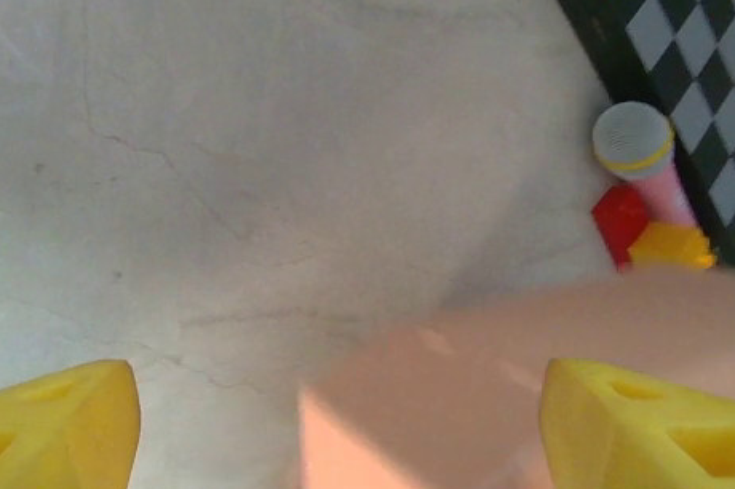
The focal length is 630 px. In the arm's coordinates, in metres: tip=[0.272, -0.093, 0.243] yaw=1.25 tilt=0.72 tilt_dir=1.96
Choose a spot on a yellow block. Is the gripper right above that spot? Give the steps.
Yellow block: pixel (671, 243)
Where the gripper would land: (58, 231)
Gap right in the picture ≈ 0.392 m
Gap up in the picture ≈ -0.034 m
Picture right, in the arm's axes = (cos(yaw), sin(yaw)) = (cos(1.25), sin(1.25)) = (0.315, 0.949)
Picture up, in the arm's axes = (-sin(yaw), cos(yaw)) = (-0.949, 0.315)
Move = gap right × picture right + gap up × picture up = 0.392 × (0.315, 0.949) + (-0.034) × (-0.949, 0.315) = (0.156, 0.361) m
New position = tip + move = (0.272, -0.093) + (0.156, 0.361) = (0.428, 0.268) m
Length of the move = √(0.156² + 0.361²) = 0.393 m
Lined up (within 0.02 m)? 0.393 ≥ 0.02, so no
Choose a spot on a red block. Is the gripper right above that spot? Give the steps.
Red block: pixel (615, 219)
Where the gripper would land: (58, 231)
Gap right in the picture ≈ 0.369 m
Gap up in the picture ≈ -0.017 m
Picture right, in the arm's axes = (cos(yaw), sin(yaw)) = (cos(1.25), sin(1.25)) = (0.315, 0.949)
Picture up, in the arm's axes = (-sin(yaw), cos(yaw)) = (-0.949, 0.315)
Move = gap right × picture right + gap up × picture up = 0.369 × (0.315, 0.949) + (-0.017) × (-0.949, 0.315) = (0.132, 0.345) m
New position = tip + move = (0.272, -0.093) + (0.132, 0.345) = (0.404, 0.252) m
Length of the move = √(0.132² + 0.345²) = 0.369 m
Lined up (within 0.02 m)? 0.369 ≥ 0.02, so no
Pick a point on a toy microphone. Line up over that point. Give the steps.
Toy microphone: pixel (639, 154)
Where the gripper would land: (58, 231)
Gap right in the picture ≈ 0.359 m
Gap up in the picture ≈ 0.030 m
Picture right, in the arm's axes = (cos(yaw), sin(yaw)) = (cos(1.25), sin(1.25)) = (0.315, 0.949)
Picture up, in the arm's axes = (-sin(yaw), cos(yaw)) = (-0.949, 0.315)
Move = gap right × picture right + gap up × picture up = 0.359 × (0.315, 0.949) + 0.030 × (-0.949, 0.315) = (0.085, 0.350) m
New position = tip + move = (0.272, -0.093) + (0.085, 0.350) = (0.357, 0.257) m
Length of the move = √(0.085² + 0.350²) = 0.360 m
Already lined up (within 0.02 m)? 0.360 ≥ 0.02, so no
